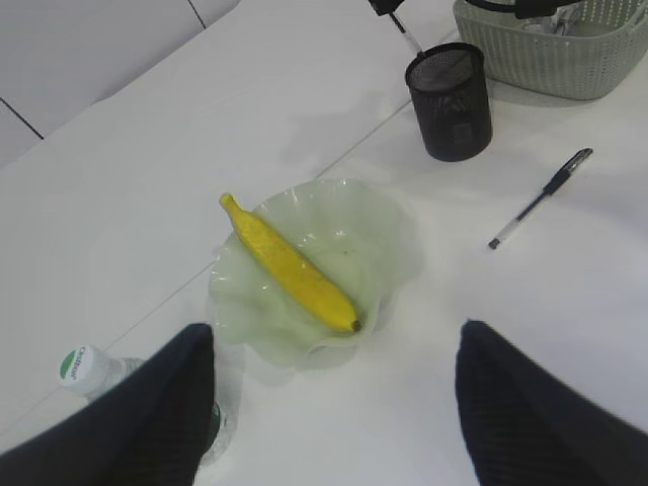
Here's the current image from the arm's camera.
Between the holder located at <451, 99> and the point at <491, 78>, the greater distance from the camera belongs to the point at <491, 78>.
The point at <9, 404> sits sixty centimetres from the camera.
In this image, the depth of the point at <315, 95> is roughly seventy-seven centimetres.
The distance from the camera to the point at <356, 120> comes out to seventy centimetres.
